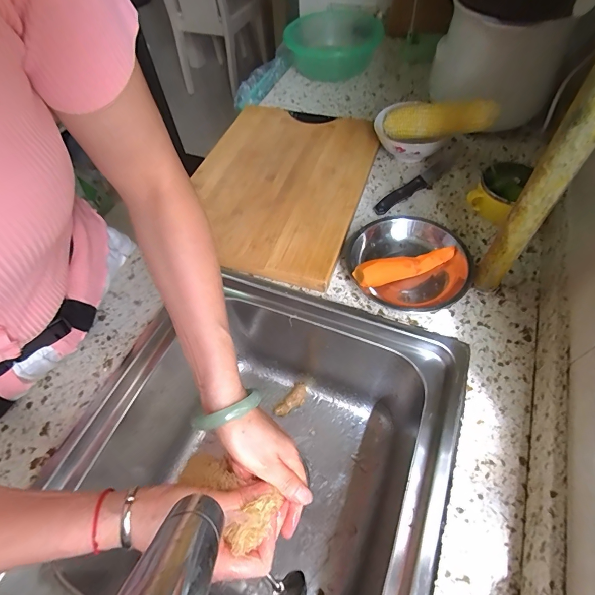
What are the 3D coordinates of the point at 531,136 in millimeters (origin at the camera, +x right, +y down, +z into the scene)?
(428, -293, 659)

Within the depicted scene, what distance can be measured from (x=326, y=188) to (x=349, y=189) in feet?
0.12

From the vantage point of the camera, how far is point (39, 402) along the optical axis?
441 millimetres

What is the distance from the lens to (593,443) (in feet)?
1.01

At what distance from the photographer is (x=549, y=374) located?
15.28 inches

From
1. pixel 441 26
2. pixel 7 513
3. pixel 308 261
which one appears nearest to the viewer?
pixel 7 513

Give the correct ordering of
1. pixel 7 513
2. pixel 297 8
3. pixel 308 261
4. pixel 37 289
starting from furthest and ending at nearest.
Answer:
pixel 297 8
pixel 308 261
pixel 37 289
pixel 7 513

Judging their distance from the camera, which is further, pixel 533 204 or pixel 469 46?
pixel 469 46

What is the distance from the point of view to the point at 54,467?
15.69 inches

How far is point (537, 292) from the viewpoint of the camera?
19.11 inches

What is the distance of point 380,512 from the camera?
523 mm

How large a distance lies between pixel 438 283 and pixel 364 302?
0.11m

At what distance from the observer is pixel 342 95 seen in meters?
0.79

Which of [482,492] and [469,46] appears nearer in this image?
[482,492]

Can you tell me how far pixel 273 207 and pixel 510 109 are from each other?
44.4 cm

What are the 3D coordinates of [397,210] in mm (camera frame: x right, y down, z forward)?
(163, -143, 591)

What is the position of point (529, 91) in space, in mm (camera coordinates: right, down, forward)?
(381, -339, 592)

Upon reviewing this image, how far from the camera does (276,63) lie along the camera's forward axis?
0.87 m

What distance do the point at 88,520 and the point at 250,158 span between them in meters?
0.57

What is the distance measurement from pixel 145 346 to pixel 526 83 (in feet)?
2.32

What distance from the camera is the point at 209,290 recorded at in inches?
13.20

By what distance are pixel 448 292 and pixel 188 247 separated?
0.34 metres

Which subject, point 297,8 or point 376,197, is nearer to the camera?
point 376,197
